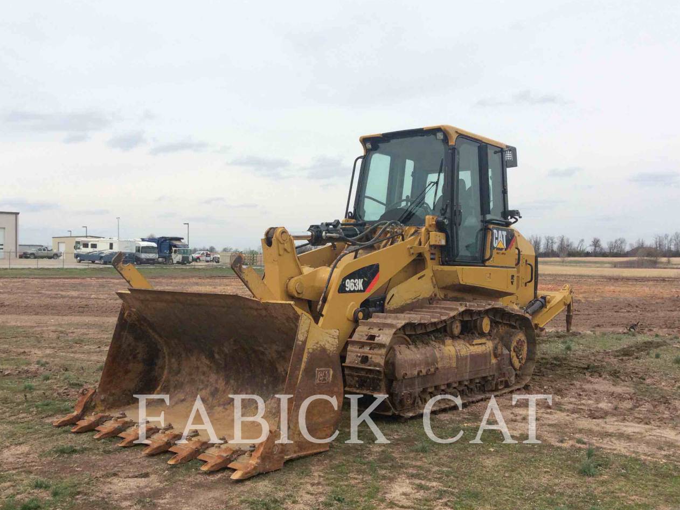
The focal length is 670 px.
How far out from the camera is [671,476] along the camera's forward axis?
18.1 ft

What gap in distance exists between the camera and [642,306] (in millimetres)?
22237

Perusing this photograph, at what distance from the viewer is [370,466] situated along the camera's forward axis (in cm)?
570

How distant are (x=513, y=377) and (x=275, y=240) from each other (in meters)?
4.15

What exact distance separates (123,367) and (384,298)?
3.05m

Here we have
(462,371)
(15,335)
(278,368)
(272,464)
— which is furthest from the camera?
(15,335)

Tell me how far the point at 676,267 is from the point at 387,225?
199ft

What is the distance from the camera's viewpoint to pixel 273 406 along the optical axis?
21.3 feet

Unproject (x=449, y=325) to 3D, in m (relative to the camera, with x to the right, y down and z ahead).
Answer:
(1.31, 0.85, 8.03)

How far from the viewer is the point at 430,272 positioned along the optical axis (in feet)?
27.6

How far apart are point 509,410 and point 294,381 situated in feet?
10.7

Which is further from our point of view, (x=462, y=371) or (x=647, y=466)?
(x=462, y=371)

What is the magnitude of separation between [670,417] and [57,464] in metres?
6.53

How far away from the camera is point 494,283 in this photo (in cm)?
931

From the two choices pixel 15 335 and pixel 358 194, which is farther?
pixel 15 335

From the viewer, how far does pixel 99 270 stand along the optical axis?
4441cm

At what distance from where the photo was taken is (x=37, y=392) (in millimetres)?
8287

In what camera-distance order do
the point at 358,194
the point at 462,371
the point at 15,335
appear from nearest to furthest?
the point at 462,371
the point at 358,194
the point at 15,335

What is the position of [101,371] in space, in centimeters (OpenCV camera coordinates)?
(-359, 175, 992)

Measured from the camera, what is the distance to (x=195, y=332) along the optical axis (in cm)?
720

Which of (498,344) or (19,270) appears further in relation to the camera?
(19,270)

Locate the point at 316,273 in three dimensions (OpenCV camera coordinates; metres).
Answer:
(-0.27, 0.20, 7.45)

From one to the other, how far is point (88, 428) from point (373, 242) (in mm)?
3694
